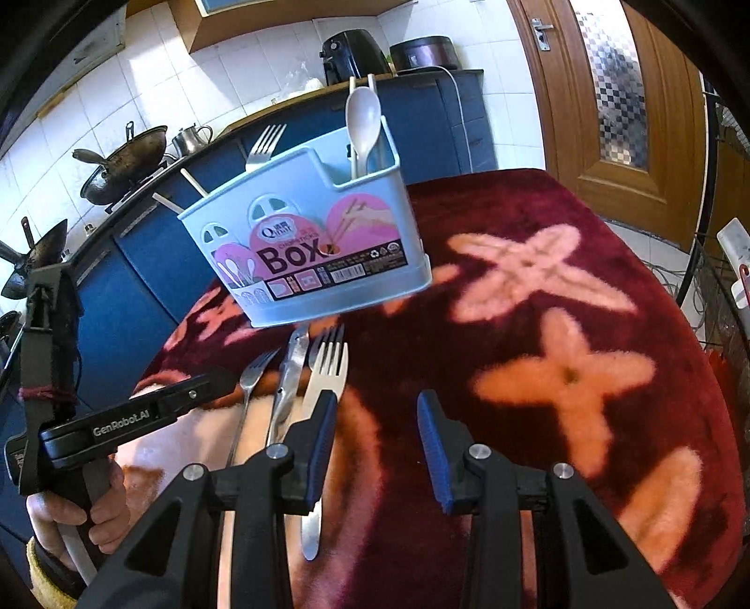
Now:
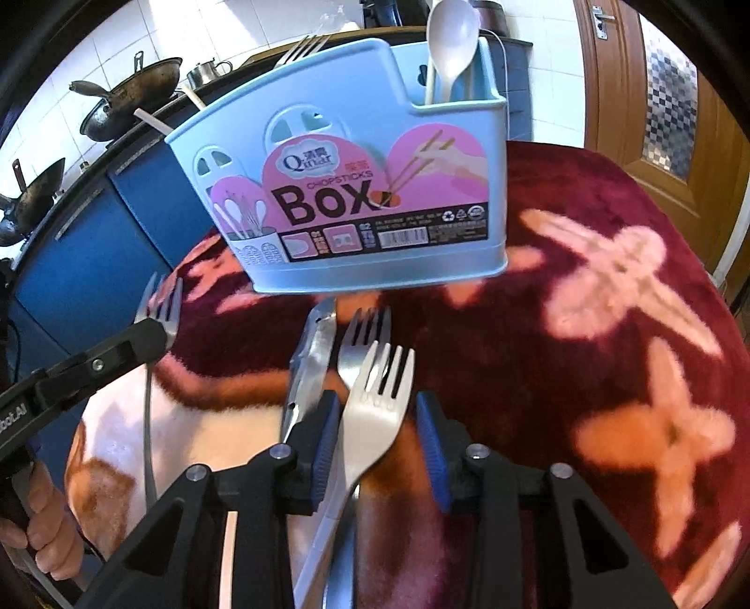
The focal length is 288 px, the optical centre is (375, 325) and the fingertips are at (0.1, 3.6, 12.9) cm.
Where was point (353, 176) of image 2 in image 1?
[306, 237]
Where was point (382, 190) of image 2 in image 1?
[327, 244]
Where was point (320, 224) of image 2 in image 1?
[291, 271]
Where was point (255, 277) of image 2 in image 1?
[251, 315]
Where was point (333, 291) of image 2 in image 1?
[306, 319]
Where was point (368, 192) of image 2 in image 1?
[318, 246]
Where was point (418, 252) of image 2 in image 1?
[360, 282]
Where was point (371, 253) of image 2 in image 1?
[328, 288]
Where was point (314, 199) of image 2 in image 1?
[285, 255]
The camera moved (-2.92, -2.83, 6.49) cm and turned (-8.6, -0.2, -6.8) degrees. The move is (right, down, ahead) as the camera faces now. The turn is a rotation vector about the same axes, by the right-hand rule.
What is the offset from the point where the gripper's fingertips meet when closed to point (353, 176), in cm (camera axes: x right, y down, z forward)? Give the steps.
In image 1: (306, 237)
Lens distortion: large, but it has little effect on this depth
Without the rotation = (306, 237) rotated by (8.6, 0.2, 6.8) degrees = (317, 179)
Parallax in x = 317 - 353 = -36 px
Pixels from centre = 317 - 375 = -58 px
Depth = (focal length × move right - pixels from centre × move ahead) / parallax = (288 × (-2.92) - (-58) × 6.49) / (-36) = (-840.96 - (-376.42)) / (-36) = -464.54 / (-36) = 12.9 cm
Right of the camera ≈ -1.1 cm
Down from the camera ≈ -7.4 cm
Offset = (right, down, depth) - fingertips = (-1.1, -7.4, 12.9) - (0.1, 3.6, 12.9) = (-1.2, -11.0, 0.0) cm
Between the fingers? no
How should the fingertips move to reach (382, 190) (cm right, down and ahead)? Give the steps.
In image 1: (327, 244)
Lens distortion: small
Without the rotation = (327, 244) rotated by (8.6, 0.2, 6.8) degrees = (338, 190)
Parallax in x = 338 - 382 = -44 px
Pixels from centre = 338 - 375 = -37 px
Depth = (focal length × move right - pixels from centre × move ahead) / parallax = (288 × (-2.92) - (-37) × 6.49) / (-44) = (-840.96 - (-240.13)) / (-44) = -600.83 / (-44) = 13.7 cm
Right of the camera ≈ 0.4 cm
Down from the camera ≈ -6.9 cm
Offset = (right, down, depth) - fingertips = (0.4, -6.9, 13.7) - (0.1, 3.6, 12.9) = (0.3, -10.5, 0.8) cm
Between the fingers? no
